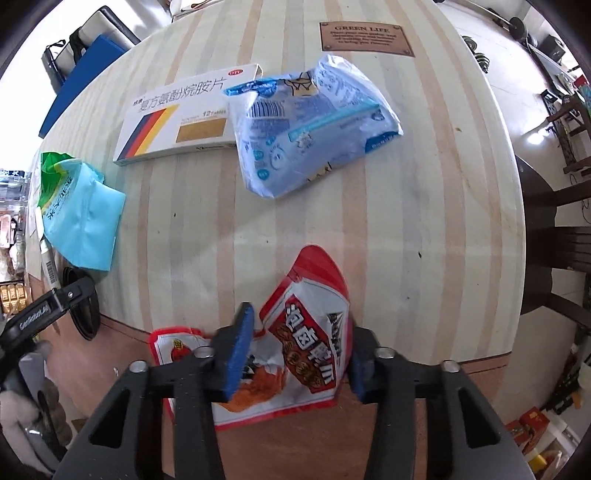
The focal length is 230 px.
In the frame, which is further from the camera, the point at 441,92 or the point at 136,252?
the point at 136,252

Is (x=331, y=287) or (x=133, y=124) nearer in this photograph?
(x=331, y=287)

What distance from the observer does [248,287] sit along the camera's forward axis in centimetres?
13.5

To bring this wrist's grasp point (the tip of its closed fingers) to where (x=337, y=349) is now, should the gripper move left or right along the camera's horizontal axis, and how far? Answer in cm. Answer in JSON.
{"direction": "right", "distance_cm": 1.9}

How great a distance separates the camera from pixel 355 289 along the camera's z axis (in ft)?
0.403

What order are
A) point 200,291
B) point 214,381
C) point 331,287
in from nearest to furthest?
point 214,381 → point 331,287 → point 200,291

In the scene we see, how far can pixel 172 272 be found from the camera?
0.146 metres

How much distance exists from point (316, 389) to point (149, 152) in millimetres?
201

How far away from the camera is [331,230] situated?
0.125 meters

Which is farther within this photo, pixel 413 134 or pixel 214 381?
pixel 413 134

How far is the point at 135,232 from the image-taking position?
0.154m

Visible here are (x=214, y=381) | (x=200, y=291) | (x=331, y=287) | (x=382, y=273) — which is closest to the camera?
(x=214, y=381)

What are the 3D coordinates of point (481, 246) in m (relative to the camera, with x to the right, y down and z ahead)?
(0.116, -0.002, 0.106)

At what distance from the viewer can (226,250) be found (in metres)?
0.137

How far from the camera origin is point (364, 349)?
0.079 m

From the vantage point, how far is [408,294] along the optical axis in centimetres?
11.6

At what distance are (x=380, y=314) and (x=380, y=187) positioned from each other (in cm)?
7.3

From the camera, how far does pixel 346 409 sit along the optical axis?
12.4cm

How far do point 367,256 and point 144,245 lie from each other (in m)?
0.161

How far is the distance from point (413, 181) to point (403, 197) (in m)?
0.013

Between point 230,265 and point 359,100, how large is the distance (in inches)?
4.68

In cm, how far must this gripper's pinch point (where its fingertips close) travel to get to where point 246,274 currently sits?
3.7

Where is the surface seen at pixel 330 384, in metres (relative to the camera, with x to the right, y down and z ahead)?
(0.019, 0.070, 0.103)

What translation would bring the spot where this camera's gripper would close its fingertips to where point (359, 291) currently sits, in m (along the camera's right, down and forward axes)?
(0.036, -0.013, -0.007)

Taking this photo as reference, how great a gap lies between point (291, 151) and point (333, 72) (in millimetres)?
55

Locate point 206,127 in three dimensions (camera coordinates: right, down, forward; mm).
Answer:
(-58, -82, 128)

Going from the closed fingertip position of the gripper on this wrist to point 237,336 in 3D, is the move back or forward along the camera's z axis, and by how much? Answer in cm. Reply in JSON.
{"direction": "back", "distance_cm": 4.3}
